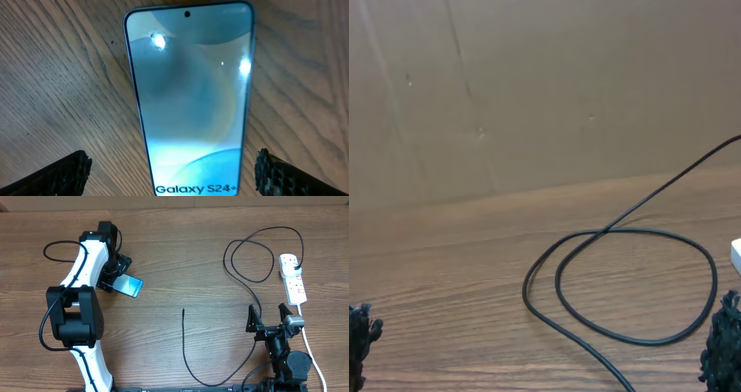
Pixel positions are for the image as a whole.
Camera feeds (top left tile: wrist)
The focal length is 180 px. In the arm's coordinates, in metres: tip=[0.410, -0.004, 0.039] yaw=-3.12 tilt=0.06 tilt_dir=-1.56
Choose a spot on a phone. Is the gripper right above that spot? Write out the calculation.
Phone: at (190, 98)
Going straight down, the gripper lands at: (173, 126)
Error right in the picture ≈ 0.010 m
Error up in the picture ≈ 0.022 m
Picture right, in the arm's axes = (cos(yaw), sin(yaw)) = (cos(-3.12), sin(-3.12)) = (-1.000, -0.022)
Picture up, in the arm's axes = (-sin(yaw), cos(yaw)) = (0.022, -1.000)
Move = error right × picture right + error up × picture up = 0.010 × (-1.000, -0.022) + 0.022 × (0.022, -1.000) = (-0.010, -0.022) m
New position = tip + move = (0.410, -0.004) + (-0.010, -0.022) = (0.400, -0.026) m
Length of the move = √((-0.010)² + (-0.022)²) = 0.024 m
Lined up (within 0.02 m)? 0.024 ≥ 0.02, so no
